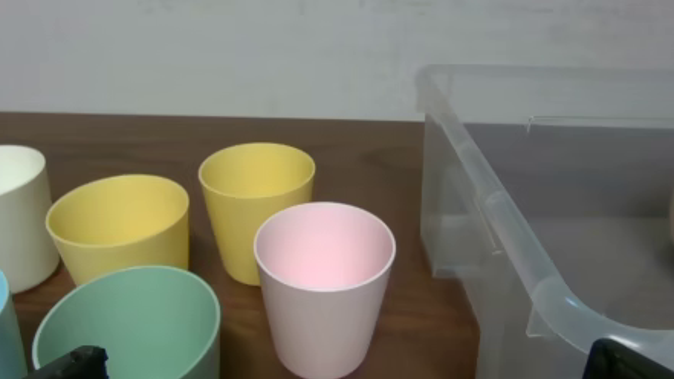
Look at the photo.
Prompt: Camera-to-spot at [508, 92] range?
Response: Approximately 369 millimetres.

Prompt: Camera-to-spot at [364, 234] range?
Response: Approximately 289 millimetres.

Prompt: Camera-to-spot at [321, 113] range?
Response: Approximately 597 millimetres.

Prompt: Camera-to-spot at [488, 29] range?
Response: Approximately 545 millimetres.

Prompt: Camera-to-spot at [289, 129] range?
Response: Approximately 579 millimetres.

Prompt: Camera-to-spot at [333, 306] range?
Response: Approximately 241 millimetres.

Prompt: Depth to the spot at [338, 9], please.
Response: Approximately 535 millimetres.

